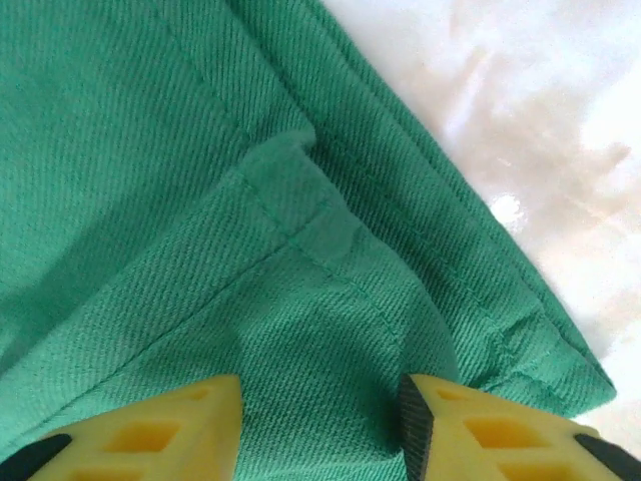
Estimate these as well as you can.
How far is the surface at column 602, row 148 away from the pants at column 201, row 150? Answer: around 0.092 metres
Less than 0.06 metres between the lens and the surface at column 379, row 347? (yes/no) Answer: no
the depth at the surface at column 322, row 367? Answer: around 0.084 metres
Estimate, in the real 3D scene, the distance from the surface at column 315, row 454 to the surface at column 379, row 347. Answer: around 0.027 metres
